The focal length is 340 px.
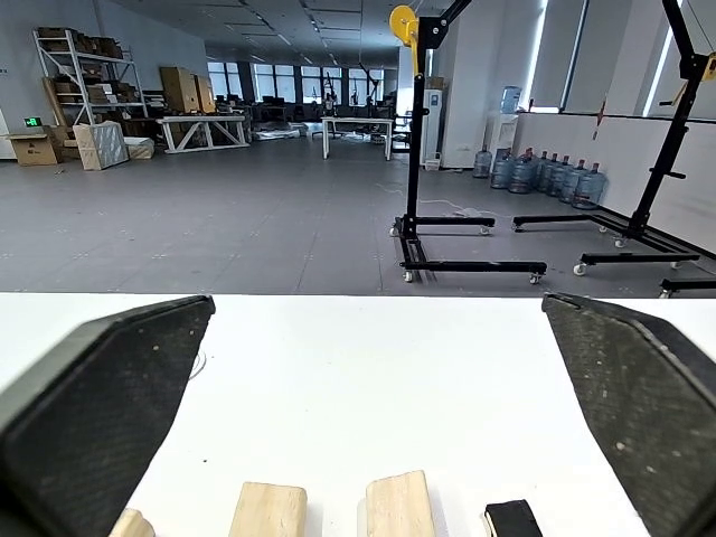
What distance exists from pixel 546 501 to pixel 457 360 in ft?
0.435

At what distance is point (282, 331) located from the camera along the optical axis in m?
0.359

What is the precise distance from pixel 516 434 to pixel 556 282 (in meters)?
2.028

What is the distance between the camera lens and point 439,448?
0.244 metres

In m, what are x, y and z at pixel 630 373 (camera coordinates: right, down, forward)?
(0.050, 0.017, 0.065)

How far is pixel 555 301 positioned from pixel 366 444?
197 millimetres

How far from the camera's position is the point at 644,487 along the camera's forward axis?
0.061 meters

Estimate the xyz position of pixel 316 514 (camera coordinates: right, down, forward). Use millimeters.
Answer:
(-32, 136, 203)

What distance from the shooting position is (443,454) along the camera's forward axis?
240mm

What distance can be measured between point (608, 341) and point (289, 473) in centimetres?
21.6

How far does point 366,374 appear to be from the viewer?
0.306 metres

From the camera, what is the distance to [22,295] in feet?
1.329

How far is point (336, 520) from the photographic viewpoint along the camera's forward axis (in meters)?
0.200

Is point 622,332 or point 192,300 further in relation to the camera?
point 192,300

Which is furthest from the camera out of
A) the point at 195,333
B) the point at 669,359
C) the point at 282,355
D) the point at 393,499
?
the point at 282,355

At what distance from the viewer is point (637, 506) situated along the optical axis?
63 mm

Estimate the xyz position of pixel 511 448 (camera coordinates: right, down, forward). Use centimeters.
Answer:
(10.2, 11.7, 24.5)

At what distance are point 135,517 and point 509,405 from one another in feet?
0.847

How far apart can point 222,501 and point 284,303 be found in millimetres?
228

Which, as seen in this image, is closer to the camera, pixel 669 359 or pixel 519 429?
pixel 669 359

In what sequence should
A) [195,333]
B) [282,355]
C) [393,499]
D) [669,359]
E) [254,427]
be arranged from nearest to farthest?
[669,359] → [195,333] → [393,499] → [254,427] → [282,355]

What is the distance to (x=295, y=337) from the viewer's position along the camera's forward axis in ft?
1.154

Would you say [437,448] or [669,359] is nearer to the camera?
[669,359]
